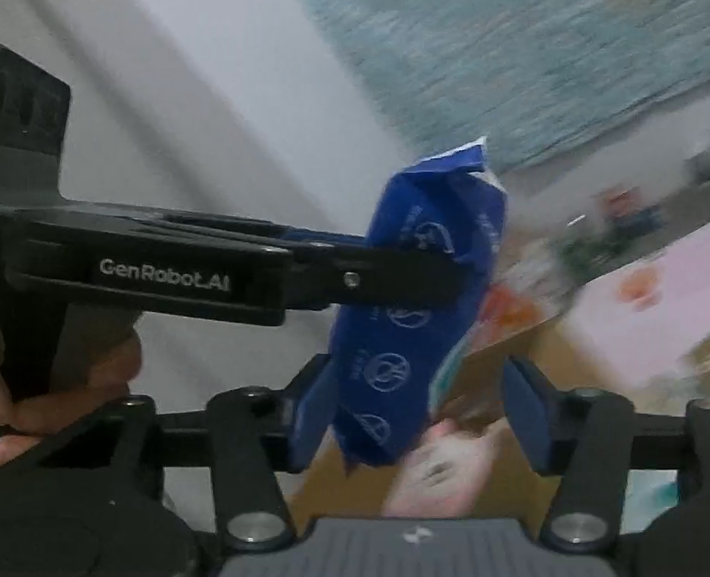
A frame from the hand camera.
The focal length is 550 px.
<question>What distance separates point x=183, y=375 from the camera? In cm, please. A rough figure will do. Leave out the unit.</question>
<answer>150</answer>
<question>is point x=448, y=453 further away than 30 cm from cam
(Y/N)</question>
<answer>Y.</answer>
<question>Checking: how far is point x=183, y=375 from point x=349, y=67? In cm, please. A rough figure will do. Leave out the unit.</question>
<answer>128</answer>
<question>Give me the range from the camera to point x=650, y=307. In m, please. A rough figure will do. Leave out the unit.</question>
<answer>0.51</answer>
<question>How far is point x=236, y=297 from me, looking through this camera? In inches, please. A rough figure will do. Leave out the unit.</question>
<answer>5</answer>
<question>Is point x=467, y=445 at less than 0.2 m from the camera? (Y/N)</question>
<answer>N.</answer>
